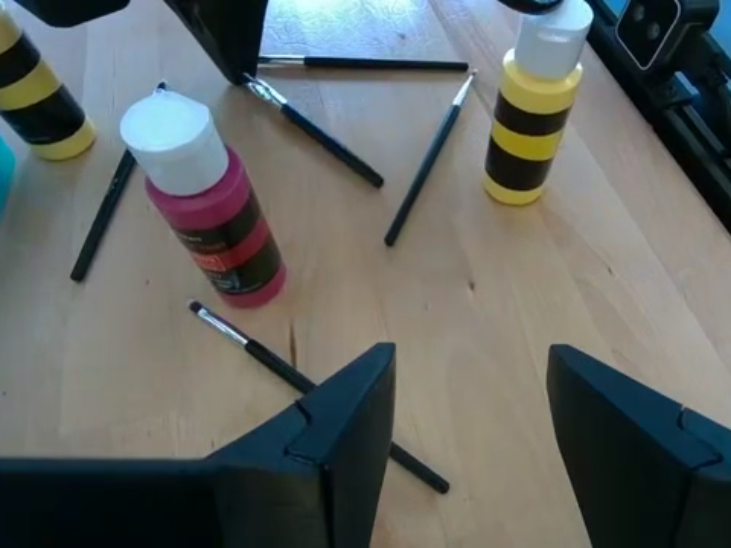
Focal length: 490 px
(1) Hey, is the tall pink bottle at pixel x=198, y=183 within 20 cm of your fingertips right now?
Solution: Yes.
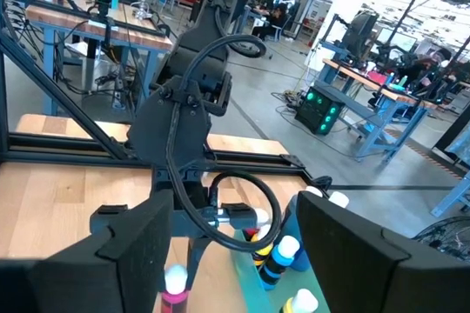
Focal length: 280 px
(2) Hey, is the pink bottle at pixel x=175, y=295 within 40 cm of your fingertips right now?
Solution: Yes.
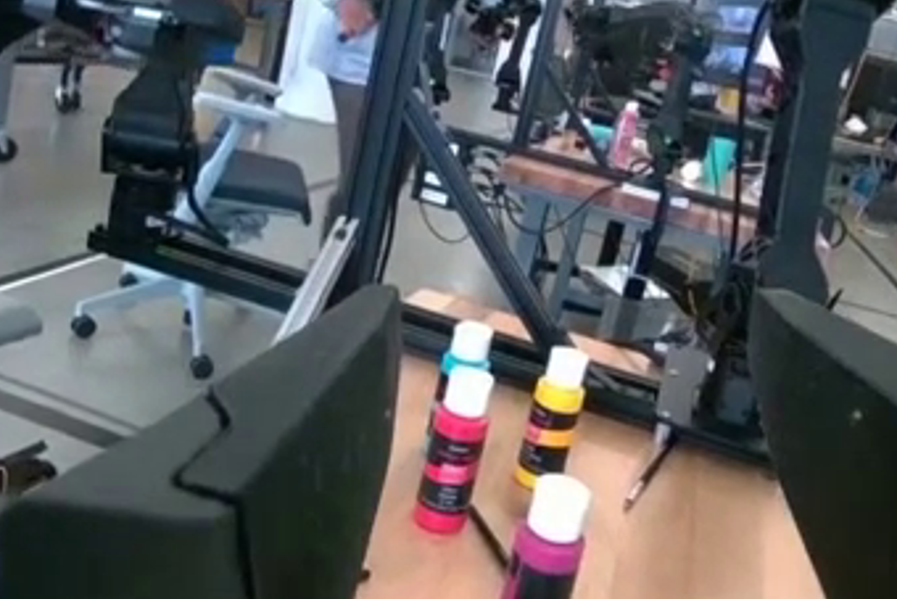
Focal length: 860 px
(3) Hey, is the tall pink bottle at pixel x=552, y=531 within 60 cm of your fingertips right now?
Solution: Yes.
